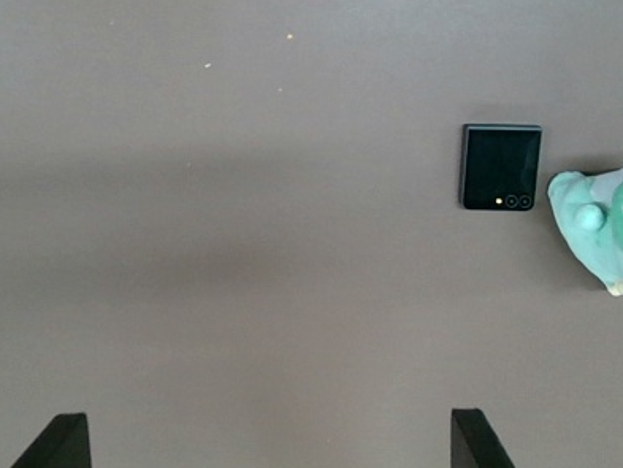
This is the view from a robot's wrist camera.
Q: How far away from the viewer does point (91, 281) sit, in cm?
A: 64.0 centimeters
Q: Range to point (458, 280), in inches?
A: 24.8 inches
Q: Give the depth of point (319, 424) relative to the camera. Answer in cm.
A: 67.9 centimeters
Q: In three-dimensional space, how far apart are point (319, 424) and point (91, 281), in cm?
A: 28.8 centimeters
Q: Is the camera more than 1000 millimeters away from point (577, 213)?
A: no
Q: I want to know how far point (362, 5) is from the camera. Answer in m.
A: 0.559 meters
